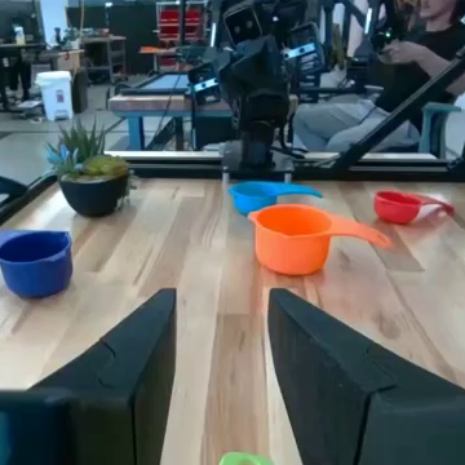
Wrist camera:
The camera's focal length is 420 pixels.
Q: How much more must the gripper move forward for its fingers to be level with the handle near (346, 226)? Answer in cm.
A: Around 31.7 cm forward.
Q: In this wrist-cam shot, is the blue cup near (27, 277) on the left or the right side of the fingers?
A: Left, no doubt.
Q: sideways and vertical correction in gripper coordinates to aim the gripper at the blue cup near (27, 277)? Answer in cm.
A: The in-plane displacement from the gripper axis to the blue cup near (27, 277) amounts to 17.1 cm to the left and 12.2 cm down.
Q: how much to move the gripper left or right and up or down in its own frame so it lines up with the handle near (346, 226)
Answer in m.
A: The sideways and vertical offset from the gripper's axis to the handle near (346, 226) is 0.152 m to the right and 0.084 m down.
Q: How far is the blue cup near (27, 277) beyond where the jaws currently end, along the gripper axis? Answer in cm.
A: Roughly 27.5 cm.
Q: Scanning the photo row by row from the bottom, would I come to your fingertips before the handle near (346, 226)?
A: Yes.
